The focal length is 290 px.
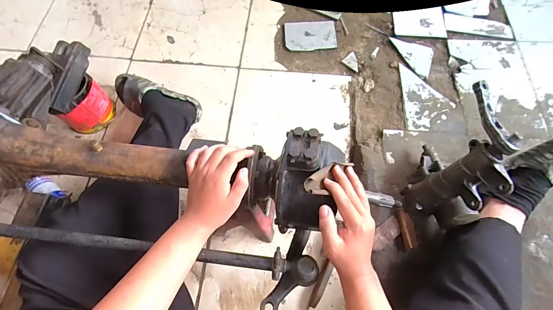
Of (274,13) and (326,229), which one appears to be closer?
(326,229)

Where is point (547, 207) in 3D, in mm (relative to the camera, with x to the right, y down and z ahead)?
(750, 147, 793)

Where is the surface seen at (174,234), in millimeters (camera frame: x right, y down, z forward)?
(-161, 125, 449)

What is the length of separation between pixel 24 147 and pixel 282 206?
1.633ft

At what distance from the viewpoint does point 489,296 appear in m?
0.513

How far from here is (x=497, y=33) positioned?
1021 mm

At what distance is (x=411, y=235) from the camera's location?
2.500ft

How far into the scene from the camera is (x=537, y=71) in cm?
95.6

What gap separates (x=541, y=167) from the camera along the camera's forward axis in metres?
0.696

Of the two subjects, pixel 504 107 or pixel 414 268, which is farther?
pixel 504 107

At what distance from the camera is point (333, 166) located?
0.471 m

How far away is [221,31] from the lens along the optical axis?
3.490 feet

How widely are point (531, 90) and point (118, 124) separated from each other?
1359mm

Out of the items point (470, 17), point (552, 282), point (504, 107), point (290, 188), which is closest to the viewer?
point (290, 188)

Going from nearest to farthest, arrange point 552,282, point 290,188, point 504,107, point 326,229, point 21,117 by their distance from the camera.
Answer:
point 326,229, point 290,188, point 21,117, point 552,282, point 504,107

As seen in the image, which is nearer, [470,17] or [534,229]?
[534,229]

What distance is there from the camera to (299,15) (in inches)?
43.24

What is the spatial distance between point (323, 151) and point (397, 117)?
544 mm

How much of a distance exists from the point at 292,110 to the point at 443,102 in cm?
49.1

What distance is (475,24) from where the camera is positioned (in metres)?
1.043

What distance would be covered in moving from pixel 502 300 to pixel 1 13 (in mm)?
1782

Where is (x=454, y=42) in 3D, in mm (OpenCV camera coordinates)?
(638, -404, 1023)

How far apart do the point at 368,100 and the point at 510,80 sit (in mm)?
476
